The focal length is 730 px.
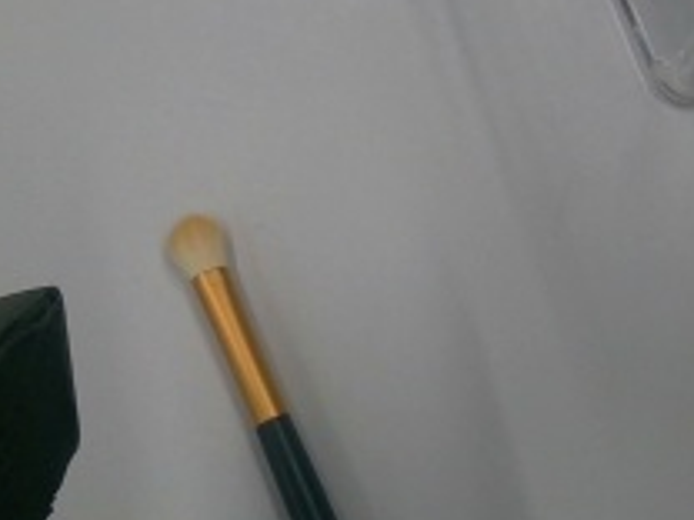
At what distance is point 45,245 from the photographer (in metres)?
0.165

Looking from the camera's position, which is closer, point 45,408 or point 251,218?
point 45,408

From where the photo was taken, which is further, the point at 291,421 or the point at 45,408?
the point at 291,421

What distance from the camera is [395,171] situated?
16.7 cm

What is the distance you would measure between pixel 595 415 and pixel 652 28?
0.092 m

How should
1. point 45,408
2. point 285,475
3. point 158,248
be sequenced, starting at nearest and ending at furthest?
point 45,408, point 285,475, point 158,248

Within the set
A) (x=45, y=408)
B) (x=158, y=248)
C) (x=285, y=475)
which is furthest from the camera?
(x=158, y=248)

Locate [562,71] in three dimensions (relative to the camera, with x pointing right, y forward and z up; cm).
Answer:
(5.1, 17.3, 4.5)

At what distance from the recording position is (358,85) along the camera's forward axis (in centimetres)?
17.4

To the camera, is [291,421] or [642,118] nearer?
[291,421]

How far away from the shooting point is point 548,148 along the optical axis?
16.8 centimetres

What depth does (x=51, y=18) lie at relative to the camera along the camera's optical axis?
18.2 cm

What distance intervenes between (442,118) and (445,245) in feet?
0.103

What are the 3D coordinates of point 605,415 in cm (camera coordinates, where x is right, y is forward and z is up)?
(5.4, 15.0, -3.2)

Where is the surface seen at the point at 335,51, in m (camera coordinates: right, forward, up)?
(-0.003, 0.177, 0.051)

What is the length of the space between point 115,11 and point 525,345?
0.423 feet

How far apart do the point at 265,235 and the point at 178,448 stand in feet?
0.163

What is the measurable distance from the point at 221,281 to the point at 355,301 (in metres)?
0.029

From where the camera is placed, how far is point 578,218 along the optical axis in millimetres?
162

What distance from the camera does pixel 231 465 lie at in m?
0.149

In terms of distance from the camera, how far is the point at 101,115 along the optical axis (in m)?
0.174

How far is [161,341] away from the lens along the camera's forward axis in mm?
157

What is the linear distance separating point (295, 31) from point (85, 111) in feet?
0.179
